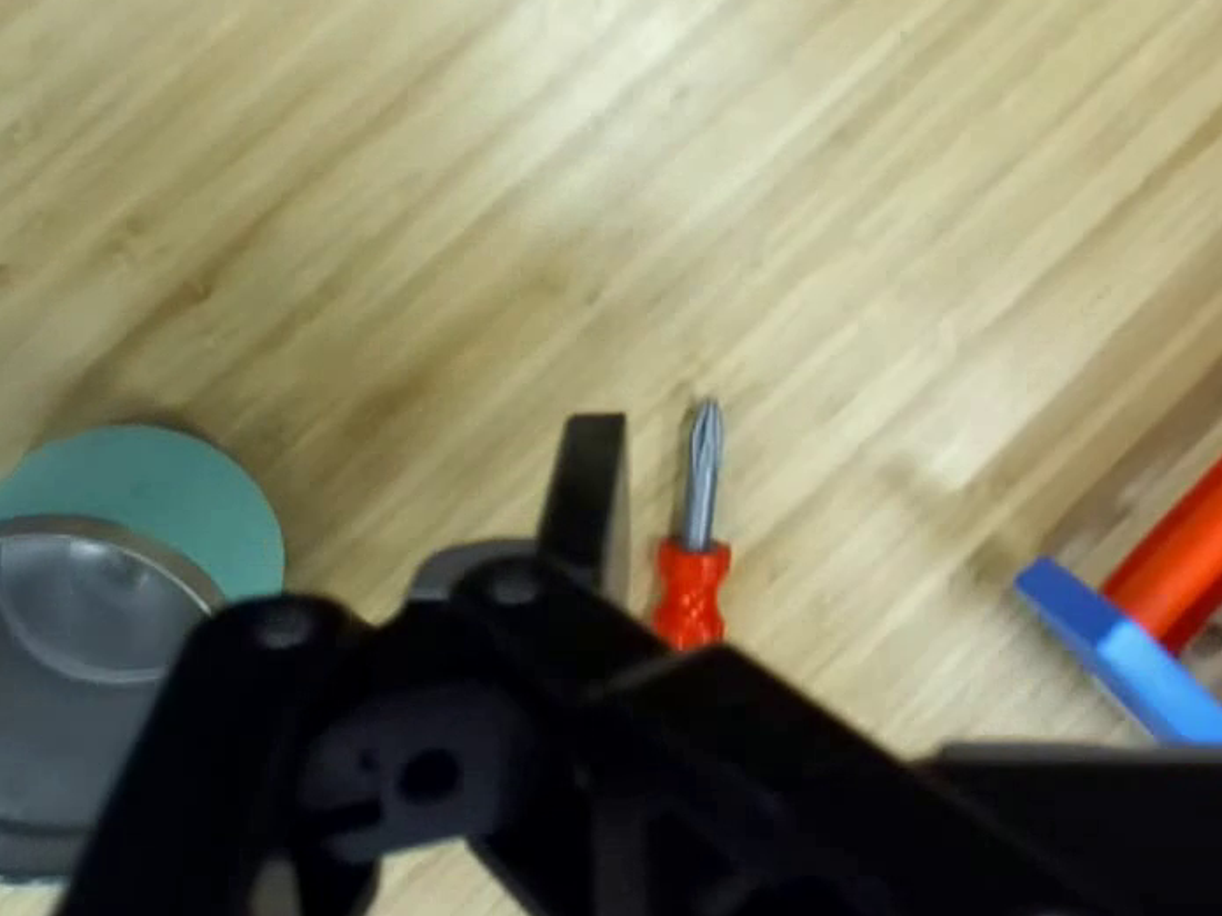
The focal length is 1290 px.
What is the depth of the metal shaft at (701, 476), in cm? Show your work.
Actual size ≈ 5.3 cm
Opposite edges: (695, 551), (709, 397)
Apparent size = √((709 − 695)² + (551 − 397)²) = 155 px
Distance from the camera = focal length × actual size ÷ apparent size = 1290 × 5.3 ÷ 155 = 44.1 cm
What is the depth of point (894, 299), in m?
0.46
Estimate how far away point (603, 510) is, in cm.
12.9
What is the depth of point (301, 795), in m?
0.09
